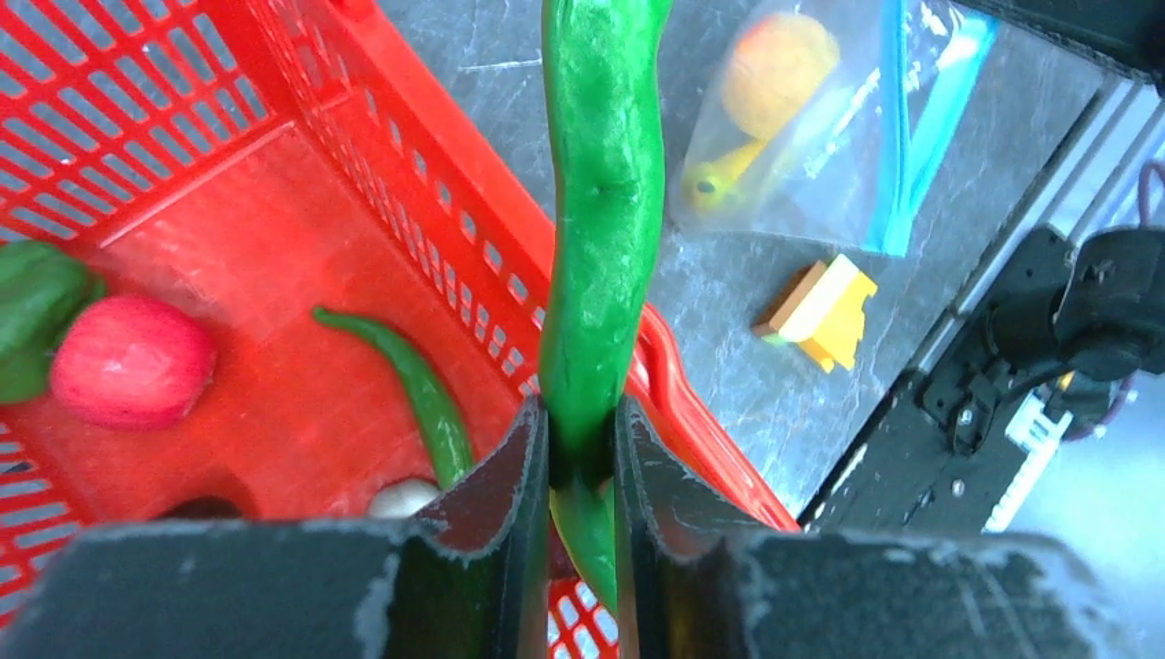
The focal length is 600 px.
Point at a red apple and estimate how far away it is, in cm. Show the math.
Position in the image: (129, 360)
Edge pixels: (99, 424), (170, 305)
Size in the image = sqrt((170 - 99)**2 + (424 - 305)**2) = 139 px
Real size ~ 7.3 cm
Distance from the camera = focal length * real size / size in the image = 600 * 7.3 / 139 = 31.5 cm
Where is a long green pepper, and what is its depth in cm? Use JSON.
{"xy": [603, 206], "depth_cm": 11.3}
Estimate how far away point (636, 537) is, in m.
0.07
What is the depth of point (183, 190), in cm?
40.0
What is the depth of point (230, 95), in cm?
39.2
